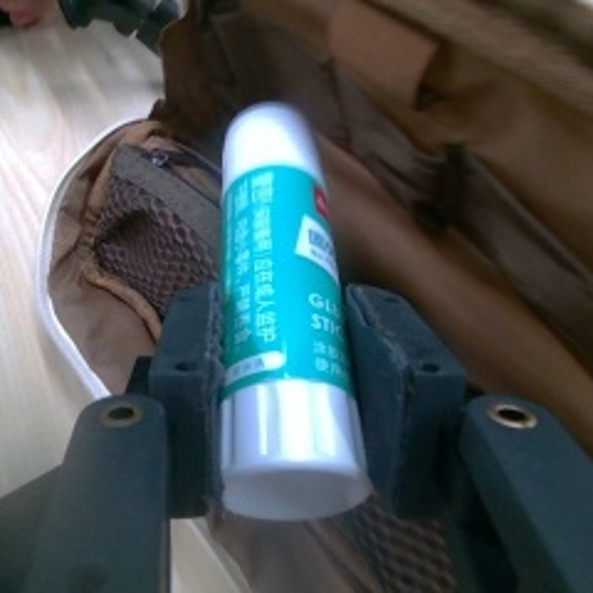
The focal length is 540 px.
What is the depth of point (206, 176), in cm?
17.4
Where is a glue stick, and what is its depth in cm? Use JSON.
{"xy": [290, 423], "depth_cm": 8.1}
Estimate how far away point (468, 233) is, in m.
0.147
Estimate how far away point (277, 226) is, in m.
0.109
